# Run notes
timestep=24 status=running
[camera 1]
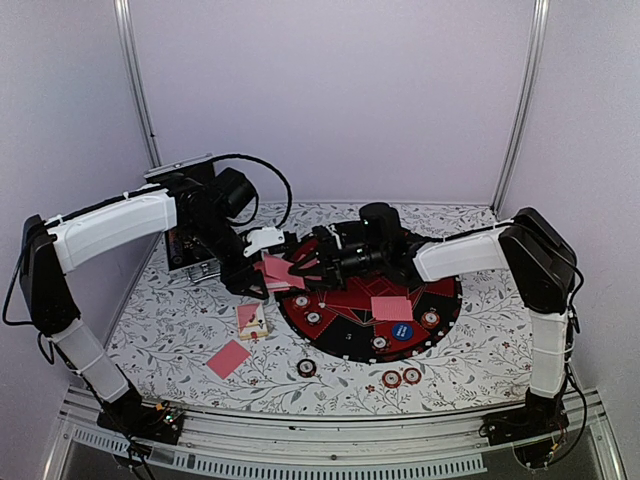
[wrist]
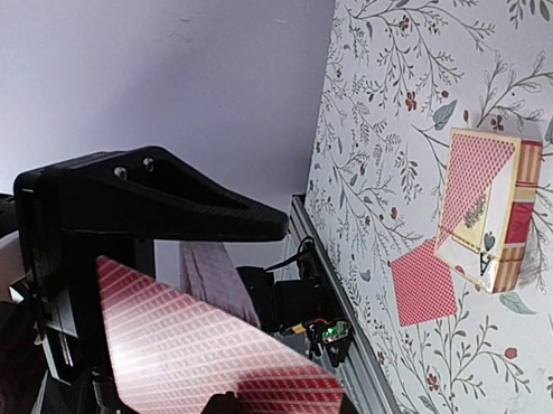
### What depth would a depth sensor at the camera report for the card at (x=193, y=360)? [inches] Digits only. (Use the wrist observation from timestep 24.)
3.5

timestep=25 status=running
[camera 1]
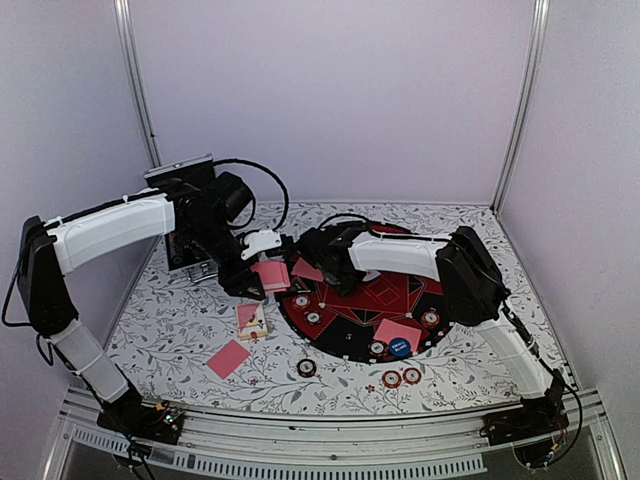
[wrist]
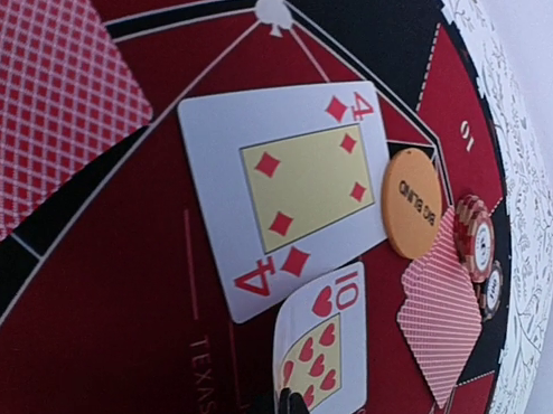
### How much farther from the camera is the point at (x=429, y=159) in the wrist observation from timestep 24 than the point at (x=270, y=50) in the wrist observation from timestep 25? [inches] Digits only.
7.0

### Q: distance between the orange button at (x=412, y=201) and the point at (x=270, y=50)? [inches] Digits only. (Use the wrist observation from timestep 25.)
3.4

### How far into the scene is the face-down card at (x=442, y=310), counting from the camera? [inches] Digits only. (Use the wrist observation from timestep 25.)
7.2

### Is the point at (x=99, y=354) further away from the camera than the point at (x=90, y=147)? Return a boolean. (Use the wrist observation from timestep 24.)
False

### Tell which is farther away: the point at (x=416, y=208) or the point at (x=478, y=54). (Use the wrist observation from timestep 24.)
point at (x=416, y=208)

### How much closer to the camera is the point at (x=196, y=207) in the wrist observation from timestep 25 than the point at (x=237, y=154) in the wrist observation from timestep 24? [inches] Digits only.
21.5

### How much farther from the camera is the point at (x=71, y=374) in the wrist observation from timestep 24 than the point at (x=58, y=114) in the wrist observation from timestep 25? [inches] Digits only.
2.9

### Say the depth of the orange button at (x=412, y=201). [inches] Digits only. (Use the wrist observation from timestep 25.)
6.1

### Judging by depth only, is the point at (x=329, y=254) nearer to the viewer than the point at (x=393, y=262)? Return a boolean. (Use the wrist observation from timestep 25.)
True

